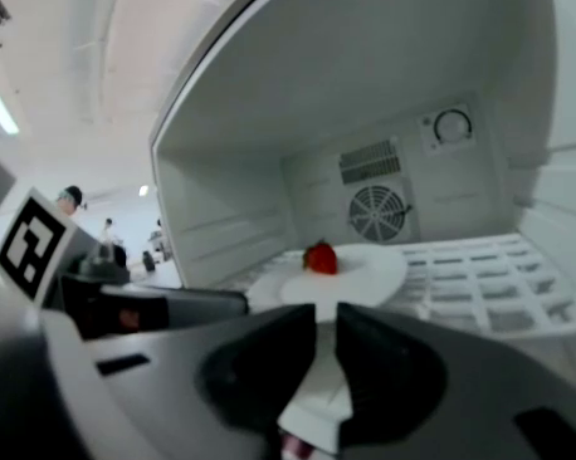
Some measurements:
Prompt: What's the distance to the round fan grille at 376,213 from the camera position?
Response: The z-distance from the camera to the round fan grille at 376,213 is 23.9 cm.

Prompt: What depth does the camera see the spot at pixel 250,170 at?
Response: The estimated depth of the spot at pixel 250,170 from the camera is 30.9 cm.

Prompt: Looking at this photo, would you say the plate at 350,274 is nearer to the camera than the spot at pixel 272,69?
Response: Nope

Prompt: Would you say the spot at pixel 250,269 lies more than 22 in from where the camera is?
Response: Nope

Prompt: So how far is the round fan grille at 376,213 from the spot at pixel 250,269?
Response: A string stretched from the round fan grille at 376,213 to the spot at pixel 250,269 would measure 20.8 cm.

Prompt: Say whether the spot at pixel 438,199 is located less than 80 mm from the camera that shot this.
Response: Nope

